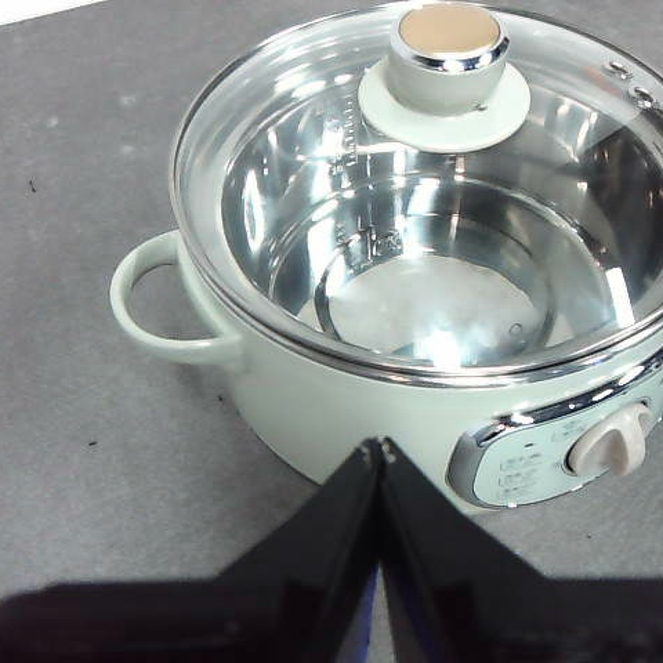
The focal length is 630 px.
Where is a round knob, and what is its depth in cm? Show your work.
Location: (611, 445)
Endpoints: (576, 474), (651, 422)
Size in pixels = sqrt((651 - 576)^2 + (474 - 422)^2) = 91 px
Physical size ≈ 3.7 cm
Distance = focal length * physical size / size in pixels = 630 * 3.7 / 91 = 25.6 cm
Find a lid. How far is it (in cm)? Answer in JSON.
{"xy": [392, 256], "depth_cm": 36.0}
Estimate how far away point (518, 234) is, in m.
0.343
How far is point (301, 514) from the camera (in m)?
0.096
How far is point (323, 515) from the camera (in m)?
0.095
